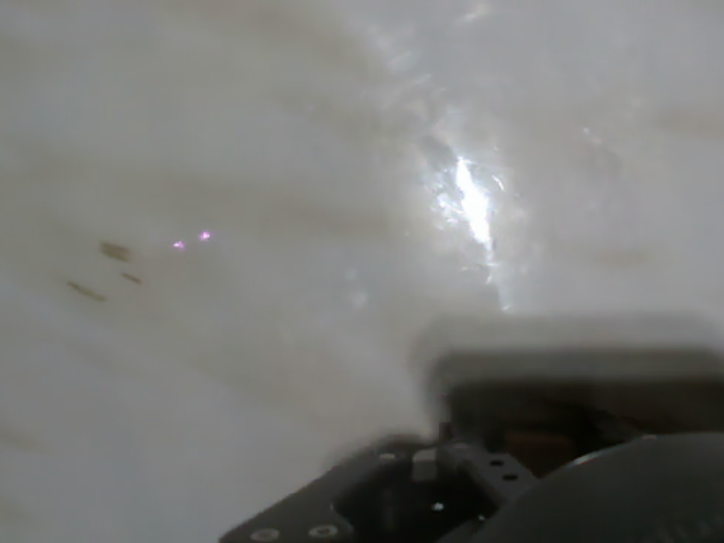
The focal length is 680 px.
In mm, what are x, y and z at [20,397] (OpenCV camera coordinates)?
(-115, 43, 241)

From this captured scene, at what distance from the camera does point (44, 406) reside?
240 mm

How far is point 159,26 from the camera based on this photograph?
0.238 metres

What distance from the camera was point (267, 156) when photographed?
0.757 feet

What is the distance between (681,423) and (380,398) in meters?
0.095

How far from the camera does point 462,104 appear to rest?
221 millimetres

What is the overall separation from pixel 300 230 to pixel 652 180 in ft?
0.376

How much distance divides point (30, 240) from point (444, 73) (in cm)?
15.1

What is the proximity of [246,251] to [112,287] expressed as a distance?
0.048 meters

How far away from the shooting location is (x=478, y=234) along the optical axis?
219 mm

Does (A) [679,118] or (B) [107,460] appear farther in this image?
(B) [107,460]

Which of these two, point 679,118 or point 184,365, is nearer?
point 679,118

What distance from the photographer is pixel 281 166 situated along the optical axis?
0.754 ft

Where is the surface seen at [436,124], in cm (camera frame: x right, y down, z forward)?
(2.4, -4.8, 22.2)

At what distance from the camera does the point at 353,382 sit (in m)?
0.224

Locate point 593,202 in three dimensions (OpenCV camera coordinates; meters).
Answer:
(0.074, -0.022, 0.214)

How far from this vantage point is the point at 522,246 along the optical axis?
0.217 meters

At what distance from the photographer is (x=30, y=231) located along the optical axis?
0.243 meters

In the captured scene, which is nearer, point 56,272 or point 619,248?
point 619,248

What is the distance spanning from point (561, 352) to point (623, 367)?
0.020 meters

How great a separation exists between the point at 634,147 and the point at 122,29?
175mm
